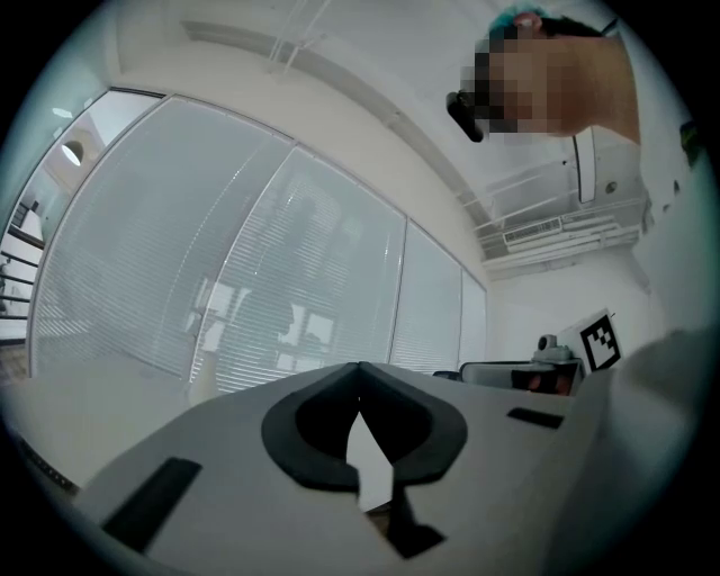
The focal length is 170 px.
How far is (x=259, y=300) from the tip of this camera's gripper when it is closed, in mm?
766

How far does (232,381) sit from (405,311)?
3.734 feet

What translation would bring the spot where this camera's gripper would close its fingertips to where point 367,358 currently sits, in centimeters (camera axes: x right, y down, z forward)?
(3.7, 38.7, 89.0)

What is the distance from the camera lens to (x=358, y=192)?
1.158 metres

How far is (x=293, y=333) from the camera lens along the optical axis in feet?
2.558

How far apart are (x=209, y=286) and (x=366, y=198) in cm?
113.6

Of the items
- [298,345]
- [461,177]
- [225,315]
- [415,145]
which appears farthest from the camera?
[461,177]

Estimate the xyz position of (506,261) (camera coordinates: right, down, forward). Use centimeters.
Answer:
(245.0, -42.7, 230.0)

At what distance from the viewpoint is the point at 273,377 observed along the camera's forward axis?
0.691 meters

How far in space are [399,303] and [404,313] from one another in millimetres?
88

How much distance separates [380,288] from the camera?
1142 mm

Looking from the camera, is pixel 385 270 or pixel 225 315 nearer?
pixel 225 315

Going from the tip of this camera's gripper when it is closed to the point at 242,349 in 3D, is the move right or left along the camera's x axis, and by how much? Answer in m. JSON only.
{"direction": "left", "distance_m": 0.526}

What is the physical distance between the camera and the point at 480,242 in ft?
8.874

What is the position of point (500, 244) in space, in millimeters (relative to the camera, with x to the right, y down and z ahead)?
(2556, -776, 2537)

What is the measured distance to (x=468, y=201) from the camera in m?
2.290

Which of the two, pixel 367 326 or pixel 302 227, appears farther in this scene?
pixel 367 326

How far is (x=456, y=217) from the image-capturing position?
2.144m

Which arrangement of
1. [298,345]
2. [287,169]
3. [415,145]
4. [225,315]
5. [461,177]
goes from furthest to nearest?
1. [461,177]
2. [415,145]
3. [287,169]
4. [298,345]
5. [225,315]

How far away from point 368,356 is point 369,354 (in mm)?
10

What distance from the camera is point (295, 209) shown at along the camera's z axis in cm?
87.2

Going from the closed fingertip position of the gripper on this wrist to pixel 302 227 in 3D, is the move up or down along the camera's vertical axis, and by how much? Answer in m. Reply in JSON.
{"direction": "up", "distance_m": 0.381}

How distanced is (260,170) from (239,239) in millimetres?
443

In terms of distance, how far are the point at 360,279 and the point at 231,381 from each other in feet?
2.863

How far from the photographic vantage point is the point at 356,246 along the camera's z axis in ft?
3.521

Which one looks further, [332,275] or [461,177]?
[461,177]

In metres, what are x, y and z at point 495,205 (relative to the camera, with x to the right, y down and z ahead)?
(2.078, -1.257, 2.046)
